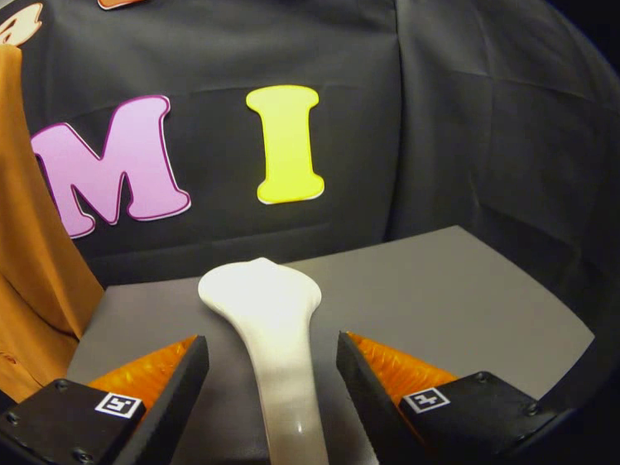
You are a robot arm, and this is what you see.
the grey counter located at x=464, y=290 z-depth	25.8 centimetres.
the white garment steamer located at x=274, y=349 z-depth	17.9 centimetres.
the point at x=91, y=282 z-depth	24.6 centimetres.
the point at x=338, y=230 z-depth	83.1 centimetres.
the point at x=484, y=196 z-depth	63.2 centimetres.
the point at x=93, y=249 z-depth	52.2 centimetres.
